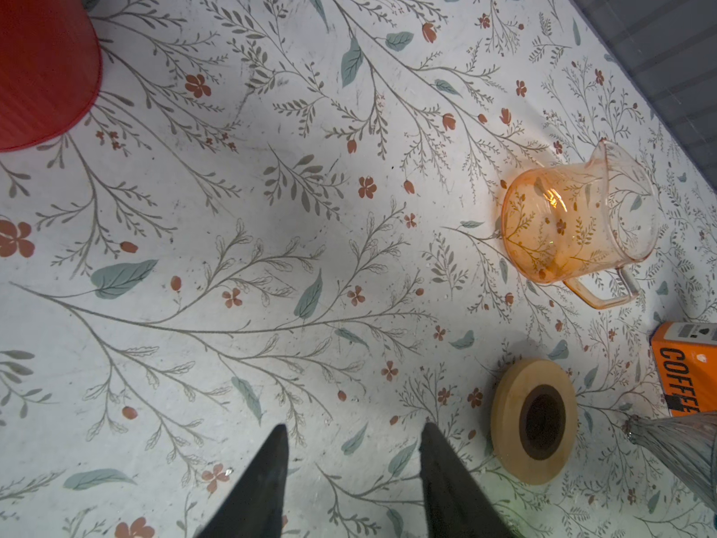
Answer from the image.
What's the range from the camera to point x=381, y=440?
0.233 m
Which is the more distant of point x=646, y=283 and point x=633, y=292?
point x=646, y=283
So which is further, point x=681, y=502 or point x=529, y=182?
point x=681, y=502
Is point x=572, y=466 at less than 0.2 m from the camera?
no
